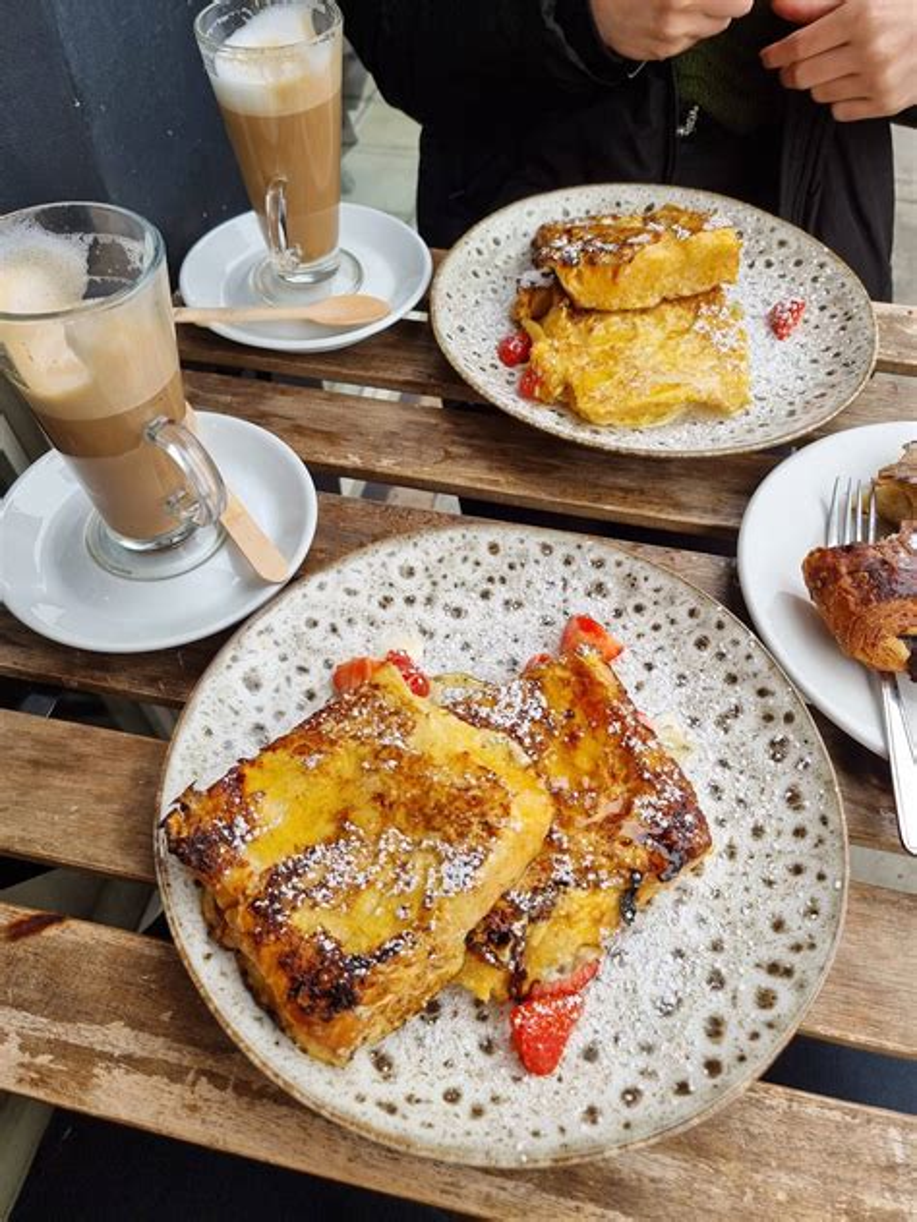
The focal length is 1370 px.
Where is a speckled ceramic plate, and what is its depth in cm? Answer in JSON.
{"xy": [674, 950], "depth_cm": 51.5}
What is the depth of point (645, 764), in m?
0.527
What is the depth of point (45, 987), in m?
0.529
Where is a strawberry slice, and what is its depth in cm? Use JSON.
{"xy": [372, 666], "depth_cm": 58.0}
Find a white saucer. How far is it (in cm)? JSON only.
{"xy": [358, 236], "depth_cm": 86.1}
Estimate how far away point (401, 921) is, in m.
0.483
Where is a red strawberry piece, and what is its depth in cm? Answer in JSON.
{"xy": [544, 1029], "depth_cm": 49.0}
